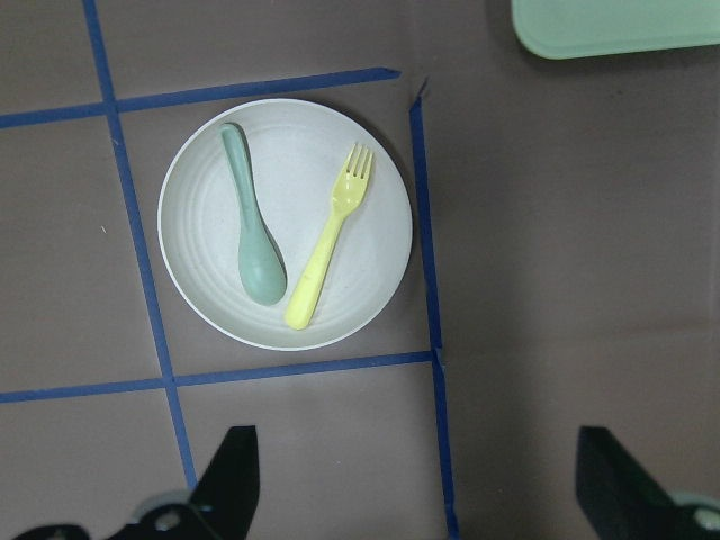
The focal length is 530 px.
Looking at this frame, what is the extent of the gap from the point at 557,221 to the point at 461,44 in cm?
16.2

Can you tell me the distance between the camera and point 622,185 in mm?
432

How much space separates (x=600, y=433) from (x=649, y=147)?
36.7 cm

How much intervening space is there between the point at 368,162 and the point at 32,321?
327 mm

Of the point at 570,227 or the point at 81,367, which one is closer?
the point at 570,227

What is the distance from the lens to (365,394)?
479 mm

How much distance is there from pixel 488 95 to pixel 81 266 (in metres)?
0.369

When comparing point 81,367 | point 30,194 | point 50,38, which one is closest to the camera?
point 50,38

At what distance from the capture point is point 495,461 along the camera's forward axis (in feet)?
1.620

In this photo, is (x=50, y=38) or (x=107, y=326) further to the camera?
(x=107, y=326)

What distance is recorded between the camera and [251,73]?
0.414 metres

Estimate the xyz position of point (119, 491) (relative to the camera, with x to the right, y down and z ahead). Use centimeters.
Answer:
(-24.0, 21.3, 50.4)

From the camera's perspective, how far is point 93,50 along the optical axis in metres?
0.408

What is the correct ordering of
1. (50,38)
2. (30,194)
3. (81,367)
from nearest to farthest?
1. (50,38)
2. (30,194)
3. (81,367)

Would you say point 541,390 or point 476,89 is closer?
point 476,89

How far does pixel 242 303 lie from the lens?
1.498 ft

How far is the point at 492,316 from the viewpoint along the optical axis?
0.460 meters

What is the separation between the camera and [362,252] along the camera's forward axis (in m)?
0.449

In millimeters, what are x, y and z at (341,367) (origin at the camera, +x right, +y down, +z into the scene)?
(-25, 88, 473)

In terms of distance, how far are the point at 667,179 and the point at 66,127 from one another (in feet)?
1.609

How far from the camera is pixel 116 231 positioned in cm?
44.4

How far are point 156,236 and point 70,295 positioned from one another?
0.312 feet

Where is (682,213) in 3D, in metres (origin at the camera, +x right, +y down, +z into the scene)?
(0.261, -0.047, 0.437)
